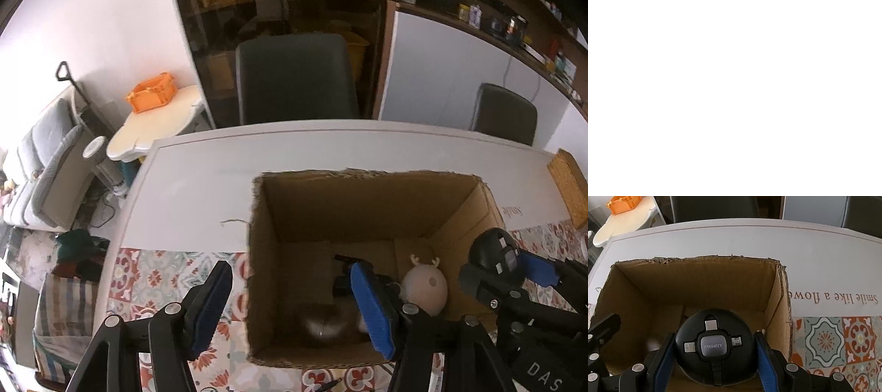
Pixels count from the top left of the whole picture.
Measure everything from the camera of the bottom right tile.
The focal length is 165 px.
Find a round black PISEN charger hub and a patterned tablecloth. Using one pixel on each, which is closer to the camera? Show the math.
Round black PISEN charger hub: at (715, 348), depth ≈ 9.6 cm
Patterned tablecloth: at (846, 350), depth ≈ 22.9 cm
Comparison: 9.6 < 22.9
Closer to the camera: round black PISEN charger hub
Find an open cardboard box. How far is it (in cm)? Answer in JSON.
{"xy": [779, 297], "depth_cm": 17.0}
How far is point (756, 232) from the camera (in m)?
0.411
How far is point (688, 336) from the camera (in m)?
0.103
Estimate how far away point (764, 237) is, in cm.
39.7
